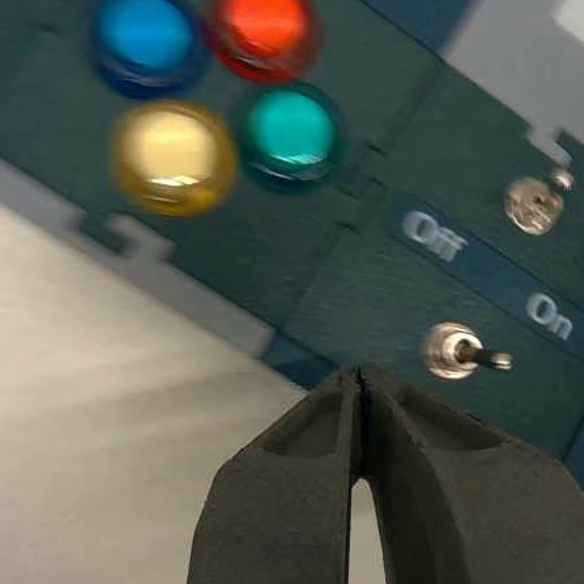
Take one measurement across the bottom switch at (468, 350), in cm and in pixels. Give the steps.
True span: about 1.5 cm
Edge pixels: (468, 328), (468, 375)
Apparent span = 375 - 328 = 47 px
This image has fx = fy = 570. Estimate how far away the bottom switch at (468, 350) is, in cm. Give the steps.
Distance from the camera = focal length * true span / apparent span = 570 * 1.5 / 47 = 18.2 cm
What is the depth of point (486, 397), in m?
0.18
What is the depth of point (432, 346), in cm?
17.4
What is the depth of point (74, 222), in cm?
15.5
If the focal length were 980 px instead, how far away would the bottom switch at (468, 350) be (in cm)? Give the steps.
Distance from the camera = focal length * true span / apparent span = 980 * 1.5 / 47 = 31.3 cm
